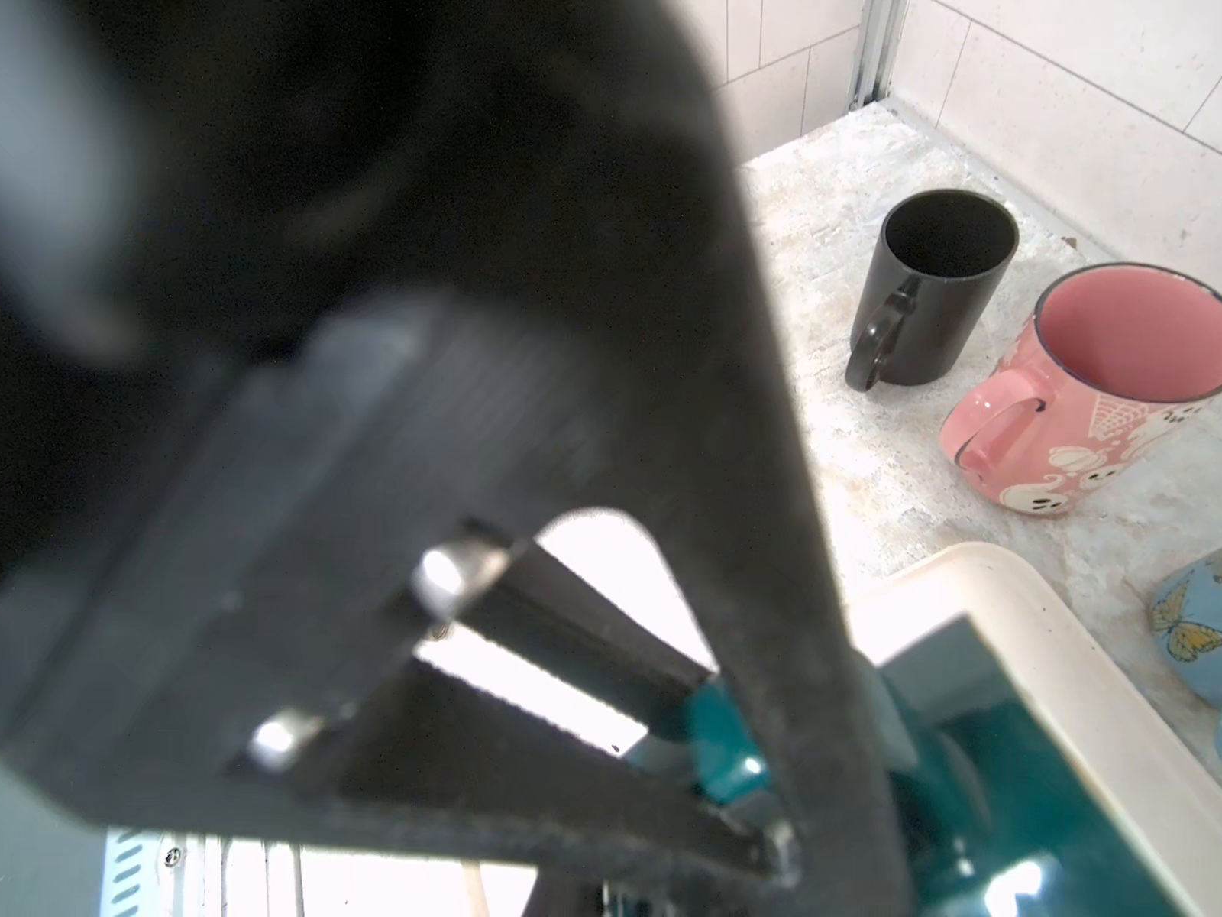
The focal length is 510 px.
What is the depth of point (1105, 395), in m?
0.242
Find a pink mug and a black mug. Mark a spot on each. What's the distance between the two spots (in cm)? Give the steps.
Pink mug: at (1130, 348), depth ≈ 28.5 cm
Black mug: at (947, 237), depth ≈ 36.1 cm
Offset across the image ≈ 10.7 cm
Depth offset = 36.1 − 28.5 = 7.6 cm
Total distance = √(offset across the image² + depth offset²) = √(10.7² + 7.6²) = 13.1 cm
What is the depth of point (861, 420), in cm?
39.0
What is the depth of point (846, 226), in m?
0.481
